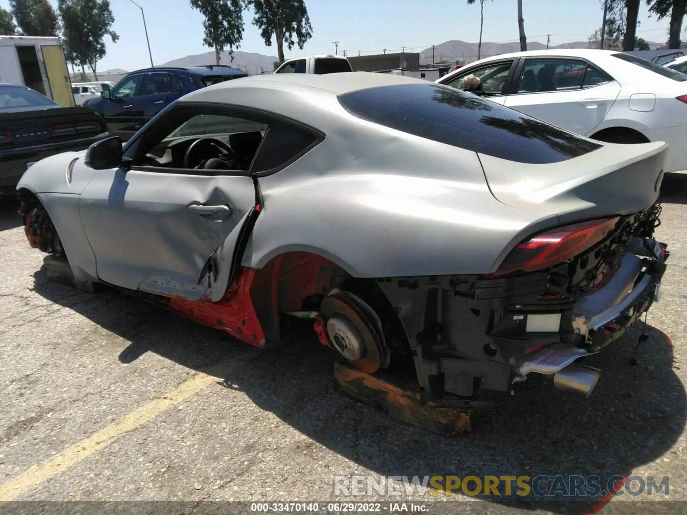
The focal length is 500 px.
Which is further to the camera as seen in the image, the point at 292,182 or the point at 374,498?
the point at 292,182

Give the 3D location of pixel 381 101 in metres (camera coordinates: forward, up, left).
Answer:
(2.58, 0.80, -0.19)

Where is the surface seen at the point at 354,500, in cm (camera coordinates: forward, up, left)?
(200, -97, -4)

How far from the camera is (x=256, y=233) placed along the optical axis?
2439mm

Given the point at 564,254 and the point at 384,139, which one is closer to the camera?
the point at 564,254

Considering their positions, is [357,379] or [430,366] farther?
[357,379]

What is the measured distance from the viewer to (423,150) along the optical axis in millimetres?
2197

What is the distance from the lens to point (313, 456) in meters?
2.25

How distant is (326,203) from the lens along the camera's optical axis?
2209 millimetres

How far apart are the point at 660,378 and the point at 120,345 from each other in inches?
126

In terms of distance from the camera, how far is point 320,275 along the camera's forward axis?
2.59 meters

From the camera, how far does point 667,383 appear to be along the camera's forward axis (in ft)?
8.51

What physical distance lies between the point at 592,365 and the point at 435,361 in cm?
124

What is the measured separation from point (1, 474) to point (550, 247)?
8.23ft

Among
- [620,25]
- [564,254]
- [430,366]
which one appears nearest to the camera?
[564,254]

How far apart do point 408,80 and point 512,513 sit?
243 centimetres

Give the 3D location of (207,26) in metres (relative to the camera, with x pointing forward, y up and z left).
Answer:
(36.41, 16.74, 9.87)

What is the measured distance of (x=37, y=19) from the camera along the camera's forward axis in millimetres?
50062

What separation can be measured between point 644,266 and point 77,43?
59.5m

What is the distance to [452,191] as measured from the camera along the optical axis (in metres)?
2.04

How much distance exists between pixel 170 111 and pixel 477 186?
6.48 feet

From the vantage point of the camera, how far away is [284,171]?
2.47 metres

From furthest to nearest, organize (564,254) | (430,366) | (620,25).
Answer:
1. (620,25)
2. (430,366)
3. (564,254)
